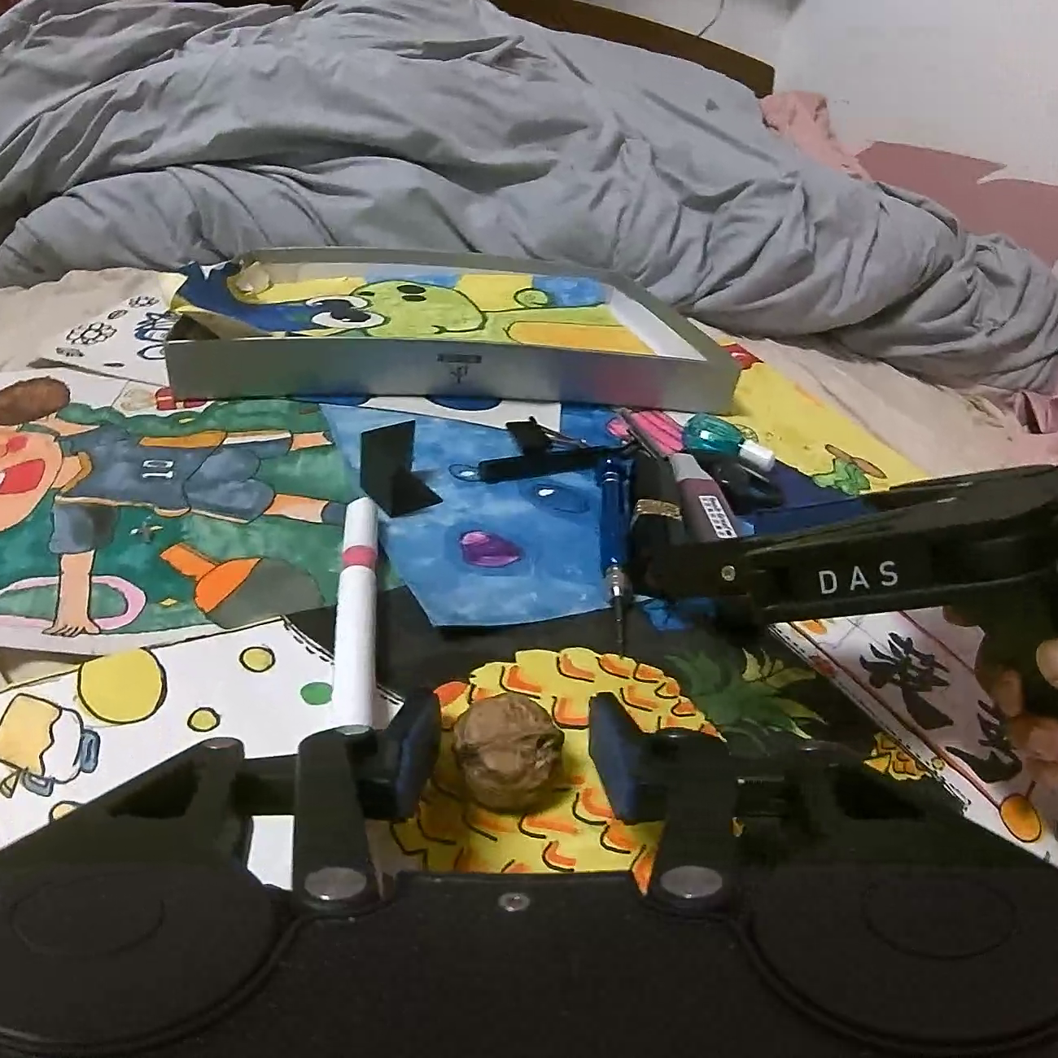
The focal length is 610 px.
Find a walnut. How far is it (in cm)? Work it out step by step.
Position in the image: (509, 762)
Edge pixels: (455, 765), (563, 741)
Span in pixels = sqrt((563 - 455)^2 + (765 - 741)^2) = 111 px
True span ≈ 2.6 cm
Distance from the camera = focal length * true span / span in pixels = 610 * 2.6 / 111 = 14.3 cm
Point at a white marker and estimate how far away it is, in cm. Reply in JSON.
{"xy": [358, 619], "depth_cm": 18.1}
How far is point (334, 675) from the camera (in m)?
0.167
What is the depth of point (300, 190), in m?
0.482
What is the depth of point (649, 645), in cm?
20.9
